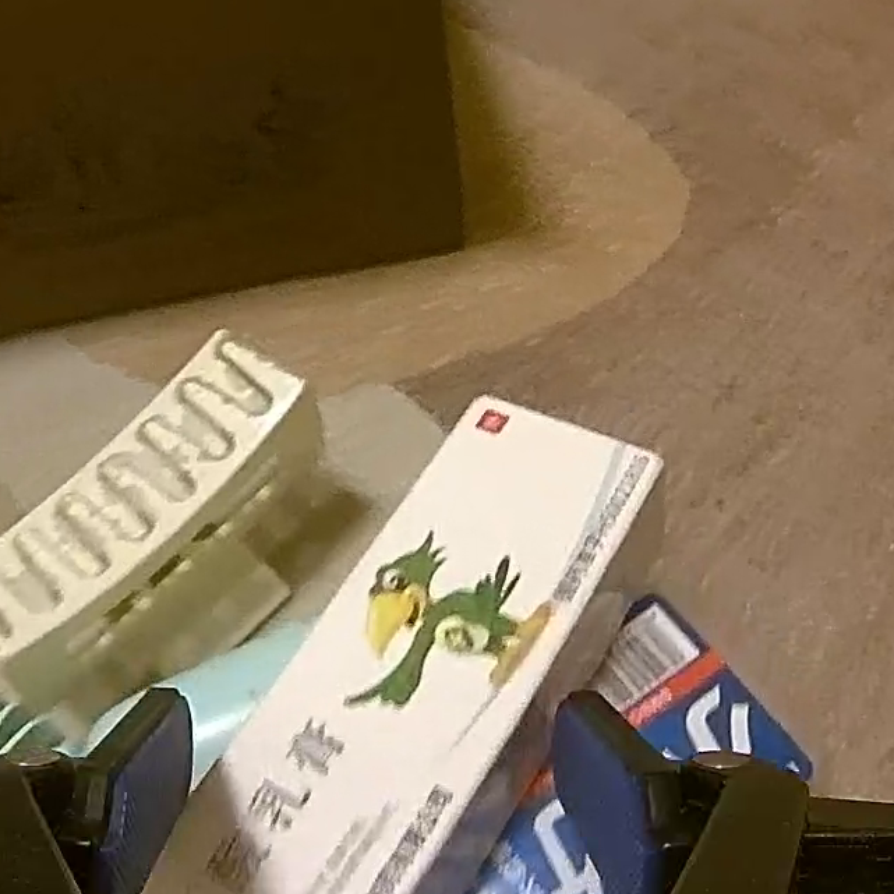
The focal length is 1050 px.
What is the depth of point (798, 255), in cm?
27.4
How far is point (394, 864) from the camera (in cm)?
14.5
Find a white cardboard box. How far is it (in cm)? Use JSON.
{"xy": [317, 861], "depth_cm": 14.7}
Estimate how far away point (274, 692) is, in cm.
16.6
